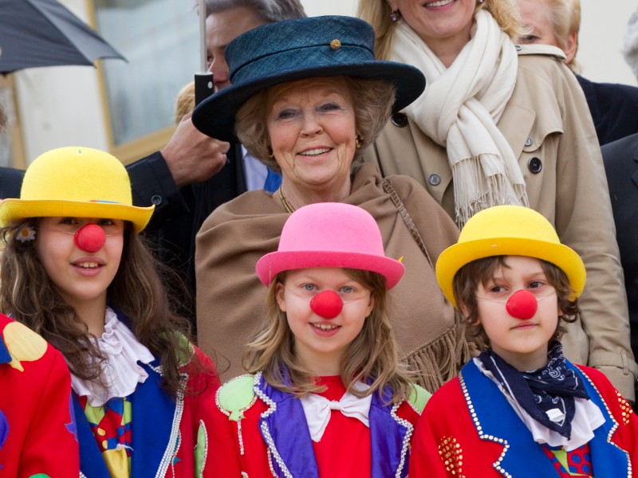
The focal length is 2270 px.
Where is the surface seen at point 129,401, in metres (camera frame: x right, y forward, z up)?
(-0.55, 6.62, -0.48)

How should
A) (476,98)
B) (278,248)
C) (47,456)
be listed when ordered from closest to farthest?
(47,456) < (278,248) < (476,98)

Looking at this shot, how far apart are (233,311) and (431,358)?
2.49 feet

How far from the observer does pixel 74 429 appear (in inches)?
238

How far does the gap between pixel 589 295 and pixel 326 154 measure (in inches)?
43.0

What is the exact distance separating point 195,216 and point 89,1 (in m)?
13.8

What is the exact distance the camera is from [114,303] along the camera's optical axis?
23.1ft

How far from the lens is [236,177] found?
30.8ft

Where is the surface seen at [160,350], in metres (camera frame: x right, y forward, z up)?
(-0.48, 6.89, -0.34)

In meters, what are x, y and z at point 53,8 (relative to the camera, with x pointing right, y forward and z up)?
(-1.41, 12.08, 1.23)

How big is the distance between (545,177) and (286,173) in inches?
44.6

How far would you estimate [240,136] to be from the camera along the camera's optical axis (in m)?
8.19

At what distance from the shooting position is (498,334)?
21.0ft

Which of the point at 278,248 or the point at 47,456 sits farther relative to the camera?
the point at 278,248

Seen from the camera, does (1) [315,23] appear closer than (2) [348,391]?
No

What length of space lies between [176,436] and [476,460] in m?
0.93

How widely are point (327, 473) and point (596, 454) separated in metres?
0.75

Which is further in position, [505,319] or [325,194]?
[325,194]

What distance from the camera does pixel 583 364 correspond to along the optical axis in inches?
313

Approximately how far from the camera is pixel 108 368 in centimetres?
656

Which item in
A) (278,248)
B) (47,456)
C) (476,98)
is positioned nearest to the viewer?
(47,456)

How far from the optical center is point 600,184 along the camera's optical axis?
27.5 ft

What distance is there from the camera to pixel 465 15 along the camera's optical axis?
28.5 ft
